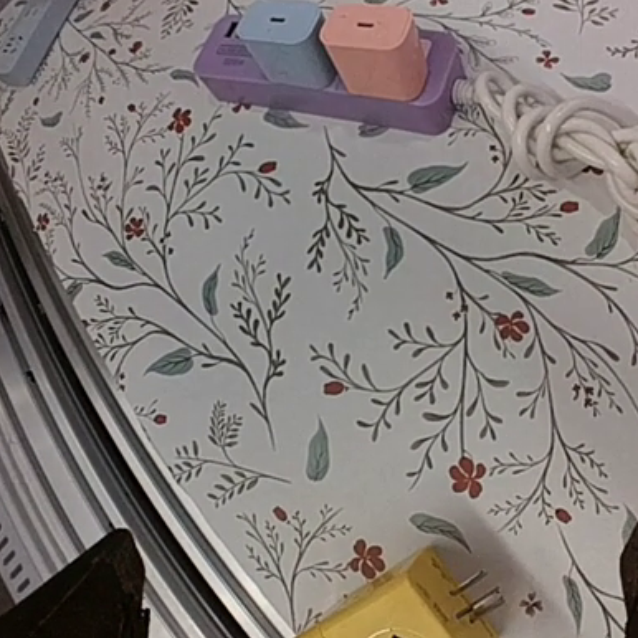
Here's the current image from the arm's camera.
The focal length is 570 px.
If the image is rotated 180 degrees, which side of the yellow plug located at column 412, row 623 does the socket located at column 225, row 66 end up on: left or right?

Right.

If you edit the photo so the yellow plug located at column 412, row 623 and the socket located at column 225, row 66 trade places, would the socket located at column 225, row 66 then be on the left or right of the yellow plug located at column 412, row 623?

Right.

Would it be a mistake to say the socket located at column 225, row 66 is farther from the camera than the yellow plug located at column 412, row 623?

No.

